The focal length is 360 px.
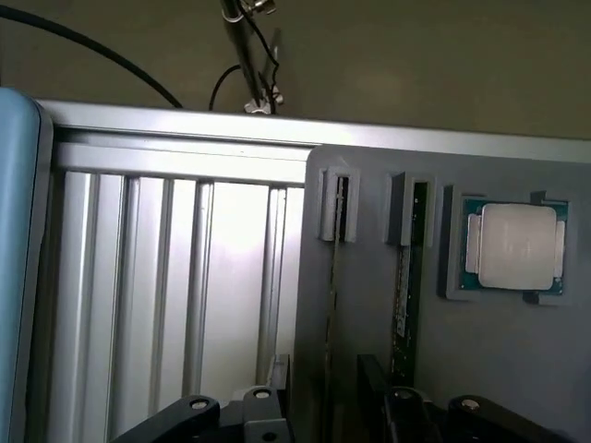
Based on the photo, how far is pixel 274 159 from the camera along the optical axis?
0.199 meters

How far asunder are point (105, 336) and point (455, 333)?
189mm

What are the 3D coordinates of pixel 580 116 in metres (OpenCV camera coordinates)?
(0.846, -0.323, 1.064)

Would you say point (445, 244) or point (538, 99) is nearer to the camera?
point (445, 244)

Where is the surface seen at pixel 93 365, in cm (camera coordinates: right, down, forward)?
(-11.0, 7.6, 19.7)

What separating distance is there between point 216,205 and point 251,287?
4.9 cm

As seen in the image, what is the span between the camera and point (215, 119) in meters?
0.198

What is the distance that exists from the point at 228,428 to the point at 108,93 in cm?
117.1

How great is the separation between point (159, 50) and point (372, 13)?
2.083 feet

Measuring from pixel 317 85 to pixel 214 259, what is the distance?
958mm

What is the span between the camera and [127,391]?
19.8 centimetres

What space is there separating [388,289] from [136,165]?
0.494ft

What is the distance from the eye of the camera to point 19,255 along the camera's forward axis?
0.165 m

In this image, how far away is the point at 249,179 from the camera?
198 mm

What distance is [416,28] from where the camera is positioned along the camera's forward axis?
1065 mm

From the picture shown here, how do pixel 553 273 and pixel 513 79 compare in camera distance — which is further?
pixel 513 79

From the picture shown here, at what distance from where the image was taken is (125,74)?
1044mm

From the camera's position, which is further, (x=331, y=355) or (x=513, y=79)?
(x=513, y=79)

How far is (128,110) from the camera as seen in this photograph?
197 millimetres

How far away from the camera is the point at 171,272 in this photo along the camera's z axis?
0.200 meters

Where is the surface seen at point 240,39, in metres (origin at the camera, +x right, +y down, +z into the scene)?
(-0.062, -0.213, 0.411)
